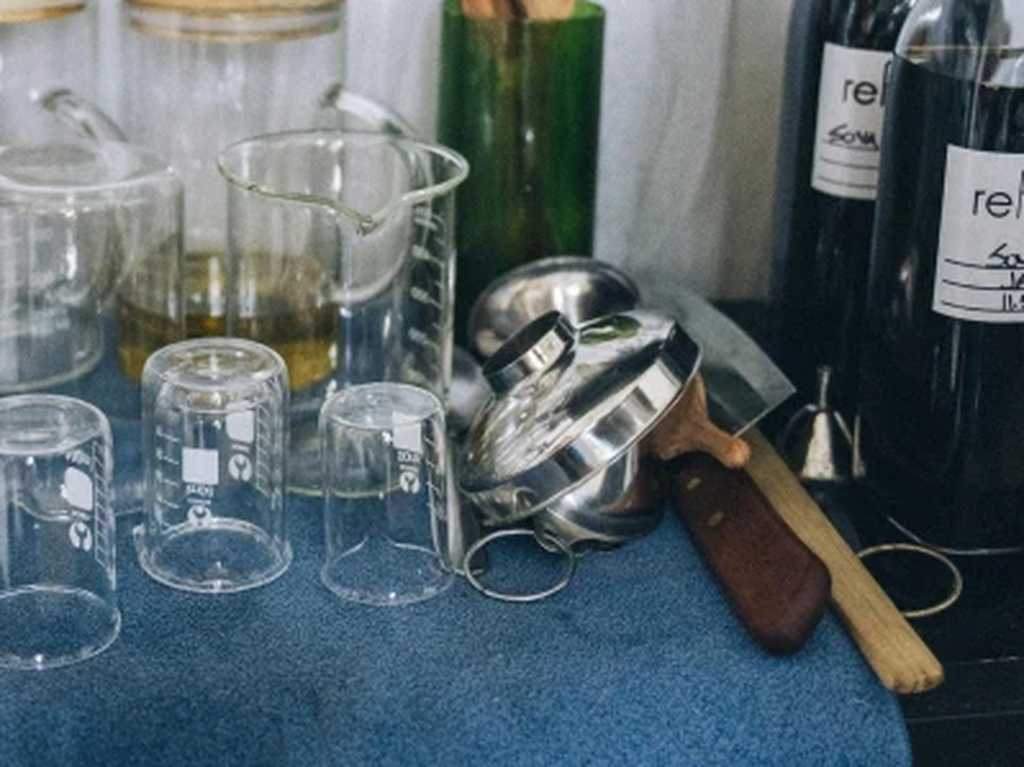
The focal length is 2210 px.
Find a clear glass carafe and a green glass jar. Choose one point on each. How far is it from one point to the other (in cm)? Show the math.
Clear glass carafe: at (1012, 157), depth ~ 71.5 cm
Green glass jar: at (519, 137), depth ~ 87.9 cm
Gap across the image ~ 14.3 cm
Depth gap = 87.9 - 71.5 = 16.4 cm
Distance = sqrt(gap across the image**2 + depth gap**2) = sqrt(14.3**2 + 16.4**2) = 21.8 cm
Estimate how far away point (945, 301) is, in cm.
73.1
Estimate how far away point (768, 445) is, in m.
0.814
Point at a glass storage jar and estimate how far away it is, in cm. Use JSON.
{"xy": [224, 85], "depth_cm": 90.0}
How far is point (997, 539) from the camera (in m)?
0.751
